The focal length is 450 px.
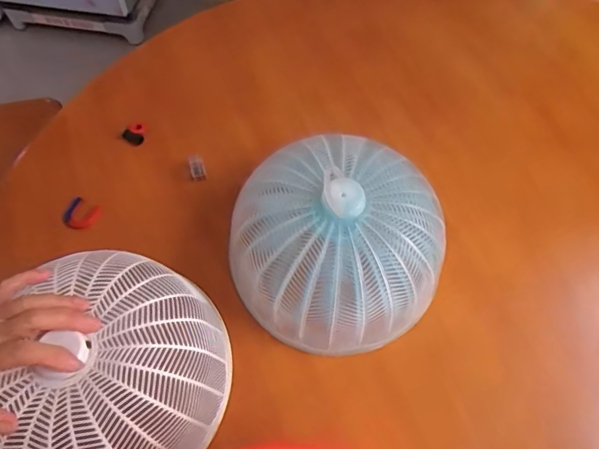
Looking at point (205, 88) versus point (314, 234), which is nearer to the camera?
point (314, 234)

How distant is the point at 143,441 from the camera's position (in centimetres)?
36.6

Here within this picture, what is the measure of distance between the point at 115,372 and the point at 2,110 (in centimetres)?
90.6

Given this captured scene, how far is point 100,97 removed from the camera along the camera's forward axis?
64.8 centimetres

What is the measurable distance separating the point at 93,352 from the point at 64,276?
8.3 centimetres

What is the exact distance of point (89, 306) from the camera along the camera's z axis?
39.8 cm

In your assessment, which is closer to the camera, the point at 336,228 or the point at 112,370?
the point at 112,370

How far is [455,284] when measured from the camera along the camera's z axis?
549 millimetres

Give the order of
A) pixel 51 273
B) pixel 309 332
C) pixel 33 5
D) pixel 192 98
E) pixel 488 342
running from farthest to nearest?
pixel 33 5 > pixel 192 98 > pixel 488 342 > pixel 309 332 > pixel 51 273

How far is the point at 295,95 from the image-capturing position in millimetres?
689

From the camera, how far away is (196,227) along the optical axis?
0.58m

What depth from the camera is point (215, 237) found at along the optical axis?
57.7 centimetres

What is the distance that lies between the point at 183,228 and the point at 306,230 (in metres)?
0.21

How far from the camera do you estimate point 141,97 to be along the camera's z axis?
652mm

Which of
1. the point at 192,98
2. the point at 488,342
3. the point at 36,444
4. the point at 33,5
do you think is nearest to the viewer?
the point at 36,444

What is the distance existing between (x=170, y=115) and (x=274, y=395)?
401mm

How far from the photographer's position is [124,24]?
1669mm

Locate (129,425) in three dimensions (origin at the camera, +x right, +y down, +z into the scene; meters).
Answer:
(-0.134, 0.160, 0.360)

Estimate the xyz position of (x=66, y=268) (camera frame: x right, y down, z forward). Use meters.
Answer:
(-0.218, 0.041, 0.425)

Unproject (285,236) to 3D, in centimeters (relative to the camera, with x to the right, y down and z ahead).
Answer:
(-1.3, 1.1, 43.6)

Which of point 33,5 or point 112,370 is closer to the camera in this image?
point 112,370

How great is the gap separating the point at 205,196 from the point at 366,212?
0.24m

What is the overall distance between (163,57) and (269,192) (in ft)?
1.20
